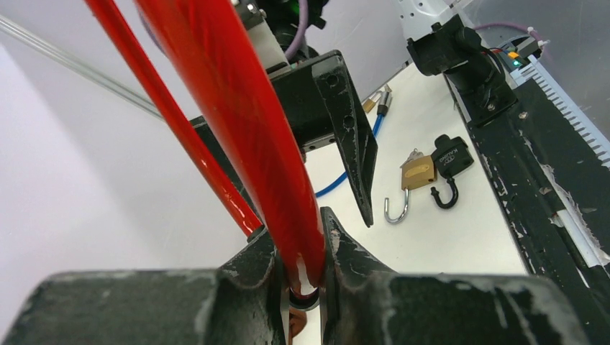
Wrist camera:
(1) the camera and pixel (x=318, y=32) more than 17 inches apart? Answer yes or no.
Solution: Yes
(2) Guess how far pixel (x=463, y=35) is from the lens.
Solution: 18 inches
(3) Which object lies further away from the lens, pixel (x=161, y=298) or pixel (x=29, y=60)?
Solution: Pixel (x=29, y=60)
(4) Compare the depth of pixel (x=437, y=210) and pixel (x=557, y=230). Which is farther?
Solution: Pixel (x=437, y=210)
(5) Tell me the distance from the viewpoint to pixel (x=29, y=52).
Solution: 33 inches
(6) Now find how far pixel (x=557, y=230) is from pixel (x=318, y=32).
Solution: 26 inches
